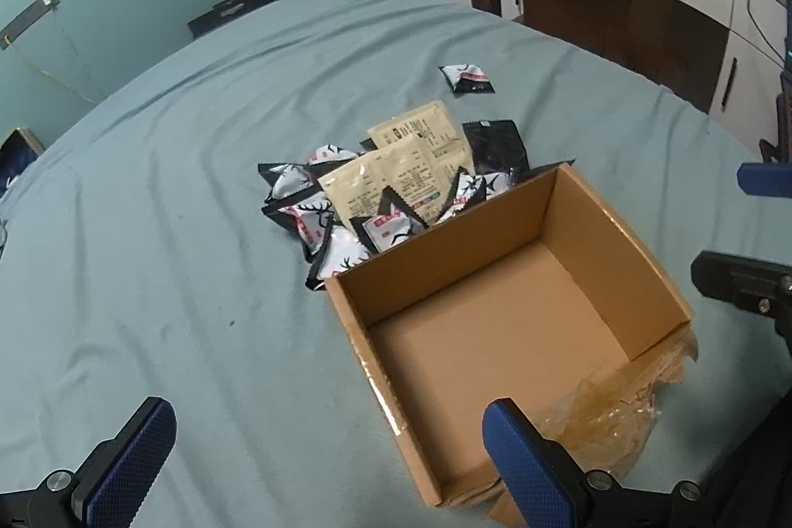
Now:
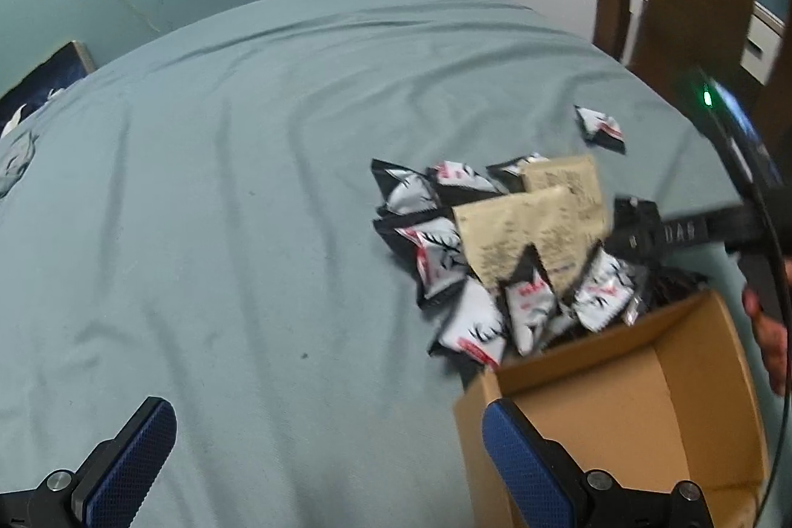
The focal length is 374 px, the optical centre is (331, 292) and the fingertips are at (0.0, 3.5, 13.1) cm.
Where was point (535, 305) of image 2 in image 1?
[394, 231]
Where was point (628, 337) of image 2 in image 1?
[483, 231]
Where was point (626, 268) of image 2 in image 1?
[481, 179]
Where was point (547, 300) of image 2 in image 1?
[406, 225]
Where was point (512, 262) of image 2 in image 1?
[376, 206]
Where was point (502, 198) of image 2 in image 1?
[357, 159]
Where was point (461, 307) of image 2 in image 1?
[330, 249]
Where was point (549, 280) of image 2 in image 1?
[414, 211]
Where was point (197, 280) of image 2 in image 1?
[150, 293]
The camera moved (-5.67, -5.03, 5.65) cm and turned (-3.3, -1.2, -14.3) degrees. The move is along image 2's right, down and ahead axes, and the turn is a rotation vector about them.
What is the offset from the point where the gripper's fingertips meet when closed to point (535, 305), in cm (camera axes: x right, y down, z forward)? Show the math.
Same point in image 1: (394, 231)
Lens distortion: too large to triangulate
Depth ≈ 19.3 cm
Right of the camera ≈ 11.8 cm
Down from the camera ≈ 0.7 cm
Offset = (right, down, depth) - fingertips = (11.8, 0.7, 19.3) - (0.0, 3.5, 13.1) = (11.8, -2.8, 6.2) cm
Would closing now pinch that exact spot? no
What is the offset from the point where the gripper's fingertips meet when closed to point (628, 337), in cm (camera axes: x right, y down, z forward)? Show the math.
Same point in image 1: (483, 231)
Lens distortion: too large to triangulate
Depth ≈ 16.1 cm
Right of the camera ≈ 16.8 cm
Down from the camera ≈ 2.5 cm
Offset = (right, down, depth) - fingertips = (16.8, 2.5, 16.1) - (0.0, 3.5, 13.1) = (16.8, -1.0, 3.0) cm
Would closing now pinch that exact spot? no
